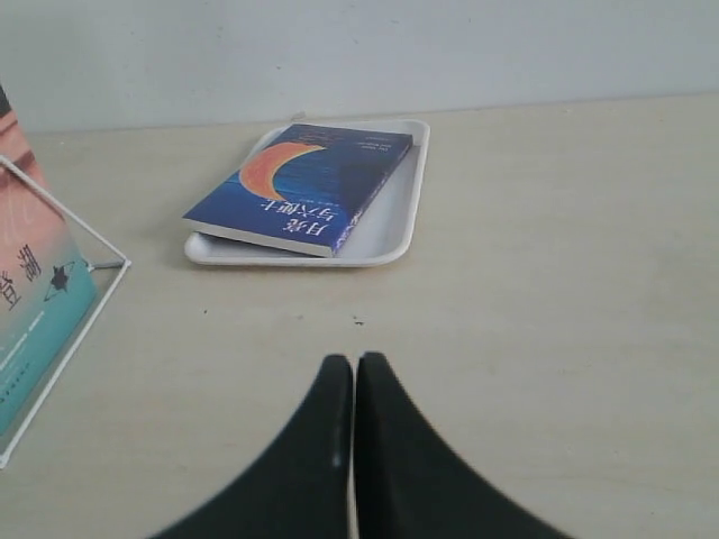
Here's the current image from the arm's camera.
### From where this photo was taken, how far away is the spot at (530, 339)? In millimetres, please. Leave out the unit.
350

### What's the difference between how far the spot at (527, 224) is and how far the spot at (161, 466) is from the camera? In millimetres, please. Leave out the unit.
137

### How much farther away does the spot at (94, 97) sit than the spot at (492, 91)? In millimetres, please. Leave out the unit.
95

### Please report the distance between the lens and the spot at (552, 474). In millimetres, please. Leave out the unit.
277

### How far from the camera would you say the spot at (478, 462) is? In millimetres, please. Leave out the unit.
289

